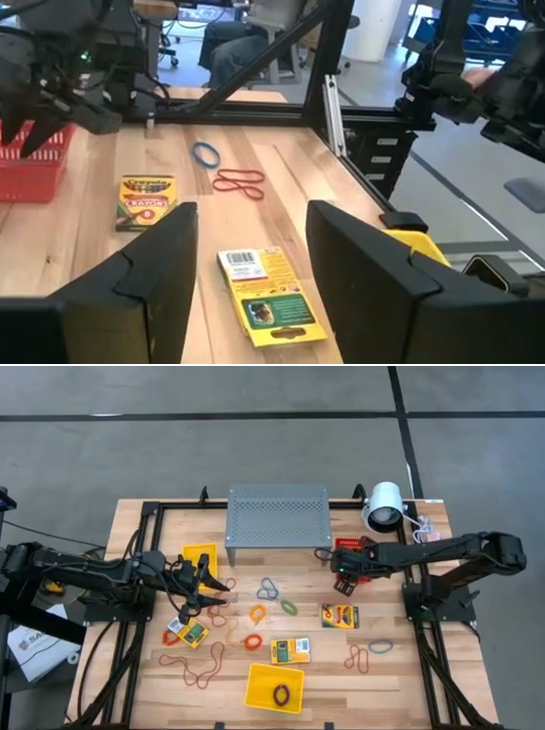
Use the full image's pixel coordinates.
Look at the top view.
Find the gripper displacement, left-right and up-down in the camera view, that aligns it with the crayon box at 273,294.

right 39mm, down 201mm

Given the gripper's current pointing direction, how far ahead of the fingertips is the crayon box at 273,294?

about 207mm

